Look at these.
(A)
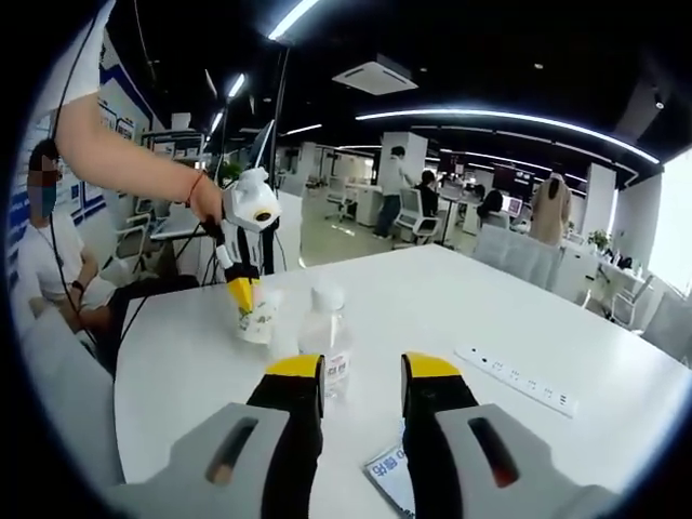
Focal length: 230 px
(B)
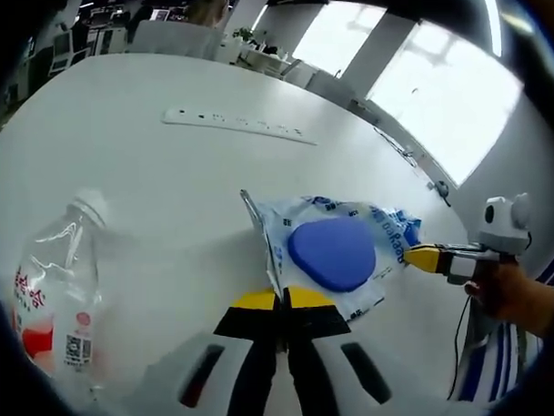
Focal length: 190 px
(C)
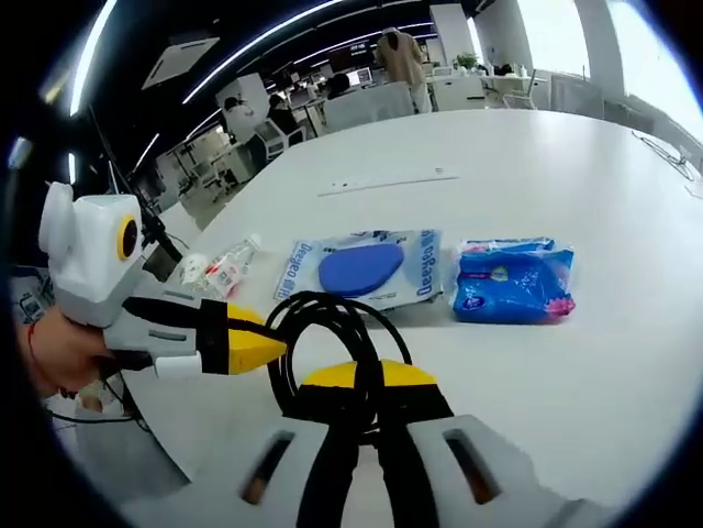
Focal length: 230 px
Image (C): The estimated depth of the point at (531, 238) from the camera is 0.8 feet.
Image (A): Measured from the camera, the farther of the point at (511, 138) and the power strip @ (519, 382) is the point at (511, 138).
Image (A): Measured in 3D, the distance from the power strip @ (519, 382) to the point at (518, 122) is 16.1 feet.
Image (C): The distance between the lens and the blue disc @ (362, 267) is 0.9 feet.
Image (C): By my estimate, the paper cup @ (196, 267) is 1.2 feet from the camera.
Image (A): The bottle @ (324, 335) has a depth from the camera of 0.7 feet.
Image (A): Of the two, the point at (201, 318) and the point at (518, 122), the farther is the point at (518, 122).
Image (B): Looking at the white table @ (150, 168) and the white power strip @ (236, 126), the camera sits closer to the white table.
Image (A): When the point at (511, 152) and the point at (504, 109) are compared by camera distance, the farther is the point at (511, 152).
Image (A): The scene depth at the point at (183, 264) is 4.8 feet.
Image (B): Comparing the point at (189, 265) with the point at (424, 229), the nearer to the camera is the point at (189, 265).
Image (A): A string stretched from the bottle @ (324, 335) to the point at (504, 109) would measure 14.3 feet.
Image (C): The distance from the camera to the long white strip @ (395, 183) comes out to 1.4 feet.
